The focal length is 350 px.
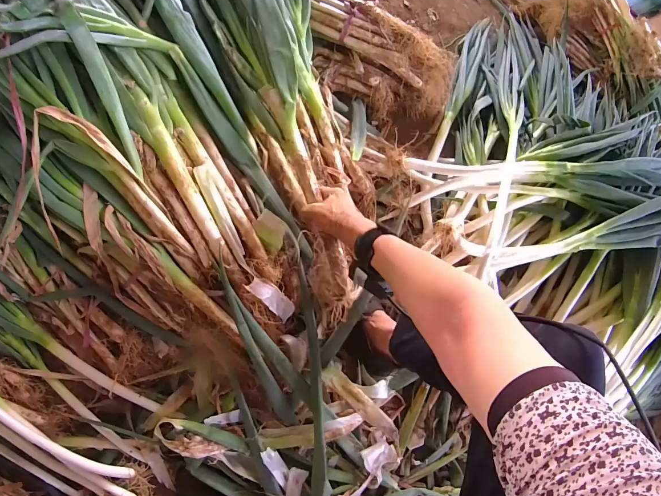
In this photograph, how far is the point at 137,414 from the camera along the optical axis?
1.880 feet

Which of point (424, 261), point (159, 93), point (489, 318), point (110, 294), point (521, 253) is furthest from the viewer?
point (521, 253)

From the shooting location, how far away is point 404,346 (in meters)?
0.578

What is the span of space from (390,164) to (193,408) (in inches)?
24.61

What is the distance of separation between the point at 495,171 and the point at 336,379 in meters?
0.512

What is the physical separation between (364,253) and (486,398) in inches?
9.93

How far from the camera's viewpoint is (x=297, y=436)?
573mm

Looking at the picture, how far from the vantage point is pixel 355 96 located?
0.815 meters

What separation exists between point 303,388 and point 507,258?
47.7 centimetres

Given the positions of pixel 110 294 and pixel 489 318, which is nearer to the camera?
pixel 489 318

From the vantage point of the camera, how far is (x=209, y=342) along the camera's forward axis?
0.573 m

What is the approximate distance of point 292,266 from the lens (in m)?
0.605

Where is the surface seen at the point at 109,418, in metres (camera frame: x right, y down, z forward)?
(-0.449, 0.357, 0.560)

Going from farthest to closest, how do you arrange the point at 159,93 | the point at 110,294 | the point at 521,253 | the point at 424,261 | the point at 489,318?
the point at 521,253
the point at 110,294
the point at 159,93
the point at 424,261
the point at 489,318

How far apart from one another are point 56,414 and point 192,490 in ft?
1.015

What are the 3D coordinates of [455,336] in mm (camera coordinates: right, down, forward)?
(117, 77, 300)

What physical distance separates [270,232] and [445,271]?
32.3 centimetres

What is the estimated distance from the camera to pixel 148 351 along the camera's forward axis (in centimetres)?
55.7

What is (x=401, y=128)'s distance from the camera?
0.850 meters

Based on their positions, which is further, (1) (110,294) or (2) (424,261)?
(1) (110,294)

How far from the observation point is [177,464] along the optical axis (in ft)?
1.782

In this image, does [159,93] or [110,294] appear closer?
[159,93]

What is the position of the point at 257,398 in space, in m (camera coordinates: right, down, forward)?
(-0.127, 0.274, 0.588)
